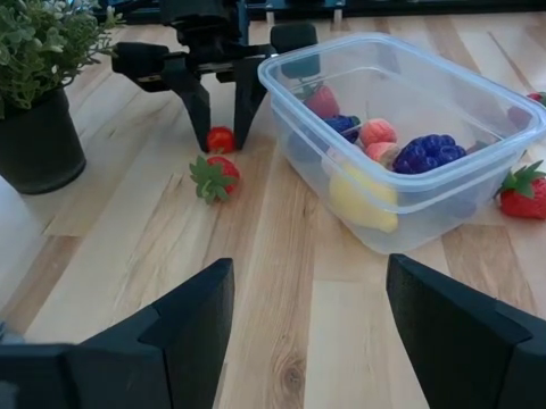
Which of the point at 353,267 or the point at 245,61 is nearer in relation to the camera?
the point at 353,267

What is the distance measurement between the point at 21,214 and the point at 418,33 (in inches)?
20.93

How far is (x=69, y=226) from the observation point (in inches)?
11.53

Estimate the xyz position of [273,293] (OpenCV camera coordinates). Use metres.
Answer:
(0.000, 0.057, 0.236)

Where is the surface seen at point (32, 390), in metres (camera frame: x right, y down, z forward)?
(-0.024, 0.018, 0.036)

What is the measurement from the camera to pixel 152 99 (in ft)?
1.43

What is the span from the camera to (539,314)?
0.698 feet

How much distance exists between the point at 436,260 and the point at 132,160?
0.907 feet

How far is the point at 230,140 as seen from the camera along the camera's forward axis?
13.38 inches

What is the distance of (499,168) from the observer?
0.20 meters

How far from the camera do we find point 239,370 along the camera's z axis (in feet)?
0.66

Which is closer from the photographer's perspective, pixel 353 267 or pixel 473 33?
pixel 353 267

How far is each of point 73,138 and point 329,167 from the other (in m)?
0.23

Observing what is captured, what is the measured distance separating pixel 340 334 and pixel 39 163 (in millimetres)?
270

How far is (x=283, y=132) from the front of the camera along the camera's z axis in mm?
294

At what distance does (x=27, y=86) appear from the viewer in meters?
0.24

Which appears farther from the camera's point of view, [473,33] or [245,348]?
[473,33]
